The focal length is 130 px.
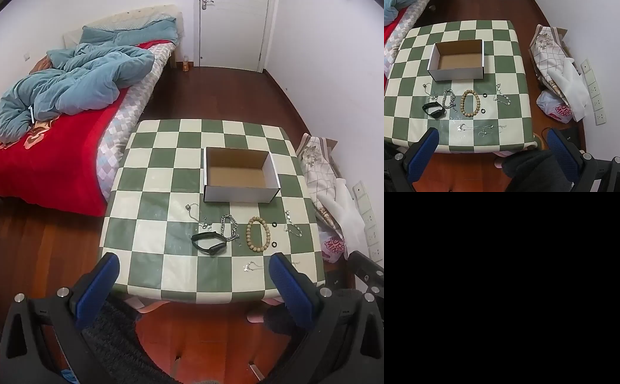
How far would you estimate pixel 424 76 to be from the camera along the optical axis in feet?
1.382

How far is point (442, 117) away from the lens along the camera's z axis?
0.379 m

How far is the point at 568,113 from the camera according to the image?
720 mm

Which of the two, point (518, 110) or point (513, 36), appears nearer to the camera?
point (518, 110)

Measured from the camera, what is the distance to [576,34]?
31.53 inches

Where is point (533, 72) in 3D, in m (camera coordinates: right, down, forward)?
(0.262, -0.191, 1.037)

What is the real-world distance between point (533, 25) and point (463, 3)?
0.962 meters

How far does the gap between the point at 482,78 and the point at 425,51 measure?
0.969ft

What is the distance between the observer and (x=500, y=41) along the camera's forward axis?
51.9cm

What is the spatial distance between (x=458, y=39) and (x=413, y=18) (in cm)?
47.1

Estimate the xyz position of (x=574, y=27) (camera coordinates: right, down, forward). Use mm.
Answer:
(597, -542, 815)

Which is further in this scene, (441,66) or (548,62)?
(548,62)

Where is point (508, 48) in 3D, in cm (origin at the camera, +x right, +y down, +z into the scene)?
(3.0, -19.3, 50.8)

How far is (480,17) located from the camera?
1237 millimetres

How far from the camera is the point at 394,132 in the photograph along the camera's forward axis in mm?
327

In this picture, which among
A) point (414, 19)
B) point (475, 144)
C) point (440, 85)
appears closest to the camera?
point (475, 144)

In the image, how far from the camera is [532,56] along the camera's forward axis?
0.901 meters

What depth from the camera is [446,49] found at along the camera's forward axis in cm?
43.4

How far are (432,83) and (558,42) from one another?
35.77 inches

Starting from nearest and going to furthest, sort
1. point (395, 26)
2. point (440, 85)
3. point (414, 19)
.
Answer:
point (440, 85) < point (395, 26) < point (414, 19)

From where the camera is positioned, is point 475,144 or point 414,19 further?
point 414,19

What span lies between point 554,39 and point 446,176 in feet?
4.012

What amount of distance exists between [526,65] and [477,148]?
859 millimetres
